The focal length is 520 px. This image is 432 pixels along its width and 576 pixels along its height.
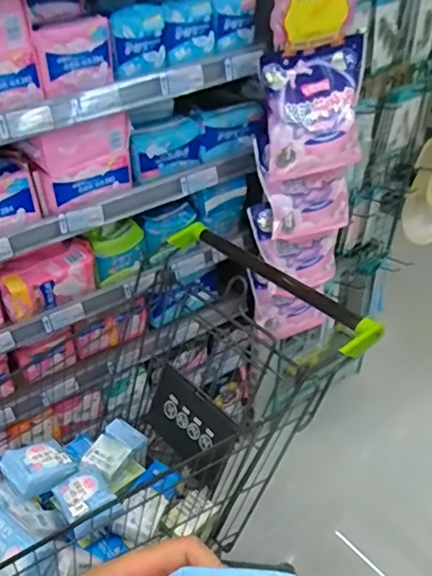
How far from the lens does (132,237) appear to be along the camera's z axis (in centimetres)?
116.2

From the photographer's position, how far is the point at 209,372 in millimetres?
1623

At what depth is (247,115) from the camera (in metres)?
1.218

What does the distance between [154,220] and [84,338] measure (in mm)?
310

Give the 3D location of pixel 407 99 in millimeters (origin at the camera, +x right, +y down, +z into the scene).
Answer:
(450, -444, 1423)

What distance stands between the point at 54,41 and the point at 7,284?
43.1cm

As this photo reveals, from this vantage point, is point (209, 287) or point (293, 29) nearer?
point (293, 29)

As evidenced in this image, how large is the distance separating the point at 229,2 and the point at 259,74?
136mm

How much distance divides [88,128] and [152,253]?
30.3cm

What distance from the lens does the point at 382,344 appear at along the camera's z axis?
2.781m

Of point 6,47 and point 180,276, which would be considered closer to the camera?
point 6,47

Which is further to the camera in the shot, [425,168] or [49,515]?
[425,168]

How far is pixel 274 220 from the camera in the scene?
1.228 metres

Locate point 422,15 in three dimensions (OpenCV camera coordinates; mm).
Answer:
(439, -587, 1324)

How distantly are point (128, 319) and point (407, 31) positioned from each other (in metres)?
0.900

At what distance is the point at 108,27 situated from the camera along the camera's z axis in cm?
91.7

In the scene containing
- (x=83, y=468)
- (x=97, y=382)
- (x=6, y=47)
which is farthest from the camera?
(x=97, y=382)

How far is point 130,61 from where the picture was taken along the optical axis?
0.972m

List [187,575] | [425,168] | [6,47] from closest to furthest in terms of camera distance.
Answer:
[187,575]
[6,47]
[425,168]

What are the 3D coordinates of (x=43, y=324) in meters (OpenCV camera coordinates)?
(-0.368, 0.079, 1.074)

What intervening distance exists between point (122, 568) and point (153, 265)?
90.8 cm

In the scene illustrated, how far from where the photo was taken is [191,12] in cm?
102.6

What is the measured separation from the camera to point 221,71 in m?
1.087
